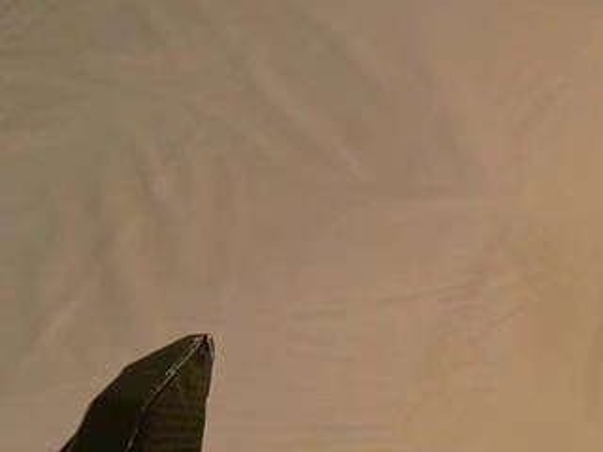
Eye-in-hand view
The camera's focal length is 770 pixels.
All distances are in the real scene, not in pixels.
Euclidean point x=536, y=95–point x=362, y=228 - 0.228 m
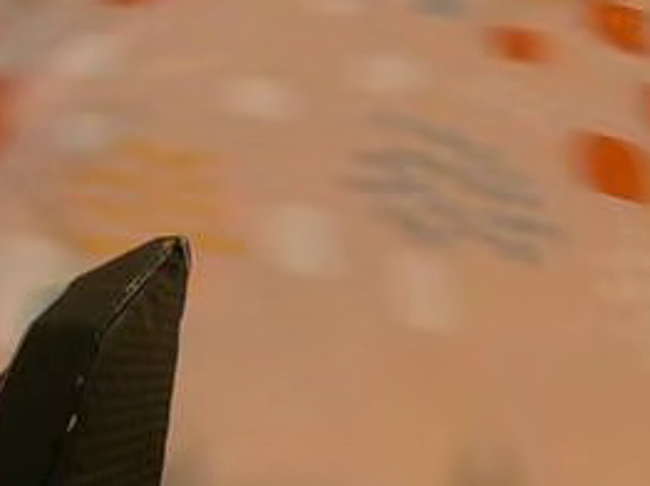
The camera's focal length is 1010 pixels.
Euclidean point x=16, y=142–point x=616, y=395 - 0.201 m
